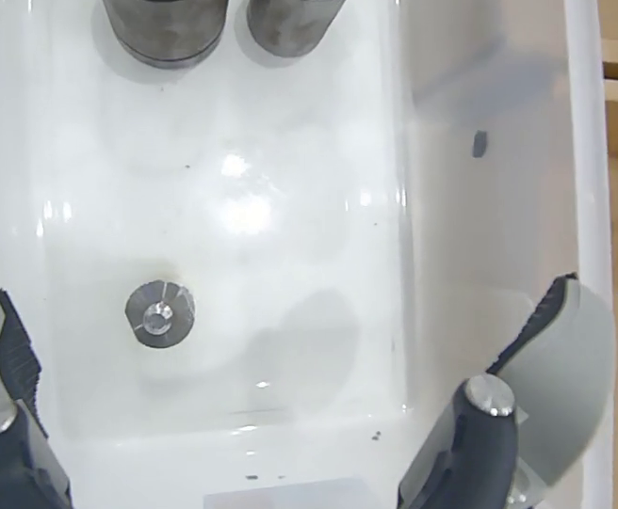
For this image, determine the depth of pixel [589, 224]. Around 0.14 m.
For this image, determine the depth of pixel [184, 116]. Around 0.20 m.
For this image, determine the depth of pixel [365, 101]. Around 0.22 m.
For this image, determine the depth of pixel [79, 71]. Around 0.19 m.
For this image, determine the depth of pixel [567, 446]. Around 0.09 m.
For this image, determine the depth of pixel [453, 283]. Around 0.20 m.
